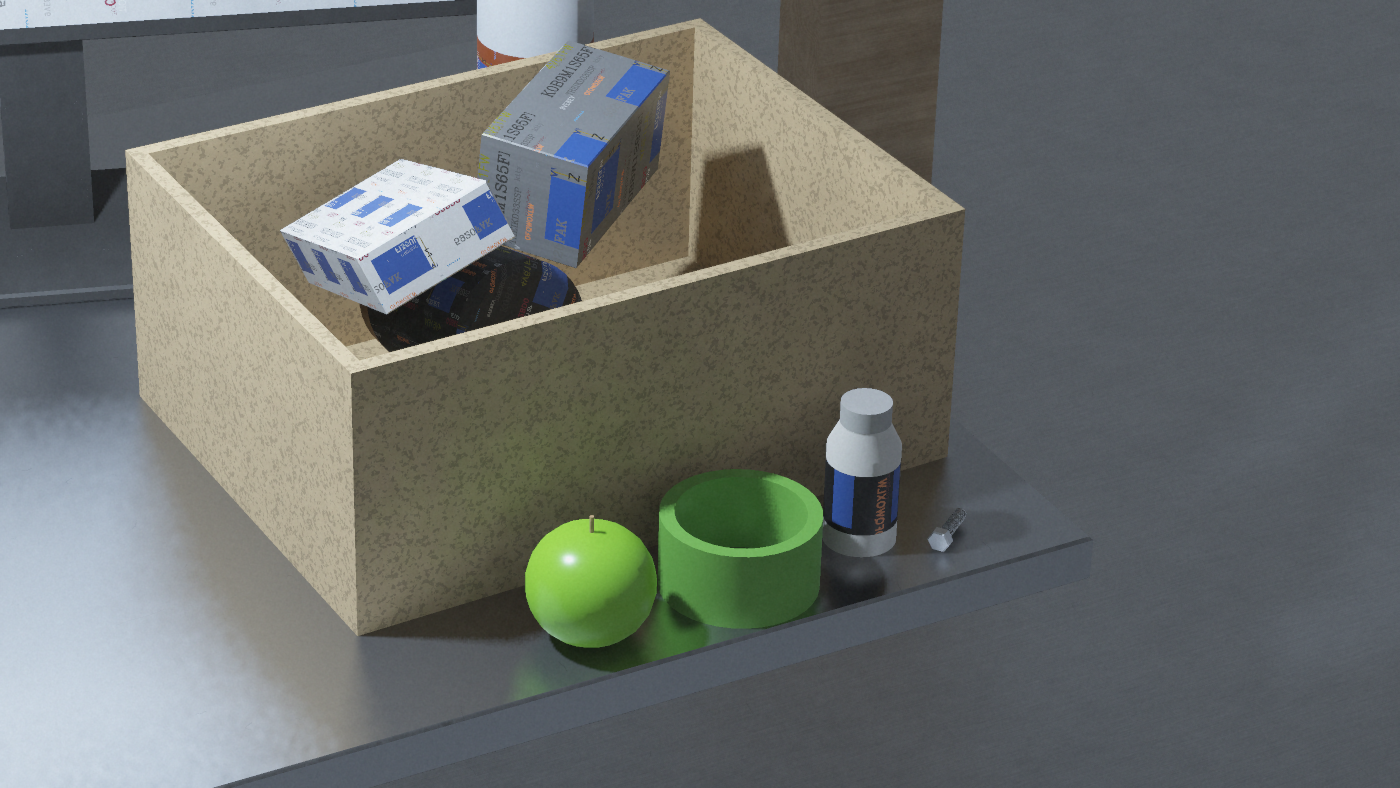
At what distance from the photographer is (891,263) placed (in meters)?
2.135

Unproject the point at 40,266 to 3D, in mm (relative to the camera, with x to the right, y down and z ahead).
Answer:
(-429, -83, 2387)

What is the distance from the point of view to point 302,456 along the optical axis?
2055 mm

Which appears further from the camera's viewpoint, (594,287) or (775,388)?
(594,287)

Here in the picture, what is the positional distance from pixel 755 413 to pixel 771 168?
0.237 metres

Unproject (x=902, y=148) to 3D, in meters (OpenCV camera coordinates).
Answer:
(0.223, -0.271, 4.045)

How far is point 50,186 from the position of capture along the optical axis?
2421 millimetres

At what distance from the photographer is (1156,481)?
369.1cm

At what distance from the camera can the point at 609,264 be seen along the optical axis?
2405mm

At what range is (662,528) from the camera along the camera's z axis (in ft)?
6.796

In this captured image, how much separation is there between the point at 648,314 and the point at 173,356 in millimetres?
321

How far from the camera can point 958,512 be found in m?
2.160

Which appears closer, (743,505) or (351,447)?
(351,447)

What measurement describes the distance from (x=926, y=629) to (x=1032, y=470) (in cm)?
31.5

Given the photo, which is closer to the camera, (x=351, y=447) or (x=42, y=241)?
(x=351, y=447)

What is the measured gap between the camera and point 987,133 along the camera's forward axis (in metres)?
4.358

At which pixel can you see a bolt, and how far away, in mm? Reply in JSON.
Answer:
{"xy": [946, 531], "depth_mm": 2136}

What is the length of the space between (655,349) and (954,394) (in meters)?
1.784
